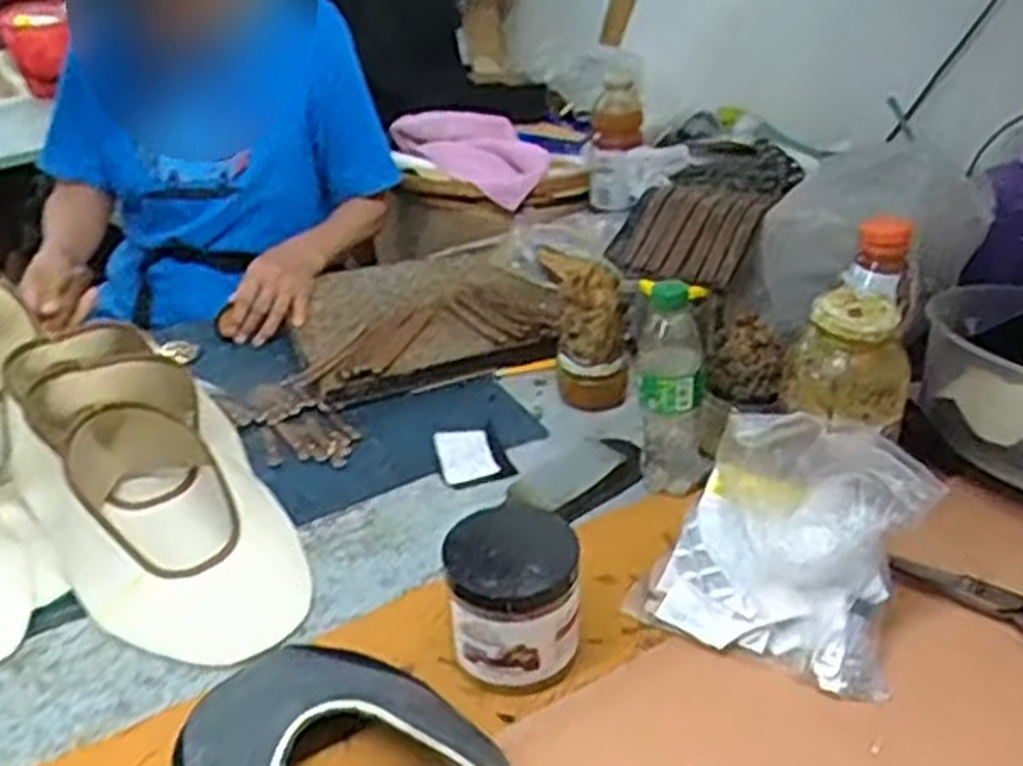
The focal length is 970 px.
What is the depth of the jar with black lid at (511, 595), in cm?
67.0
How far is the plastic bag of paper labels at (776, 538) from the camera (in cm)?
70.9
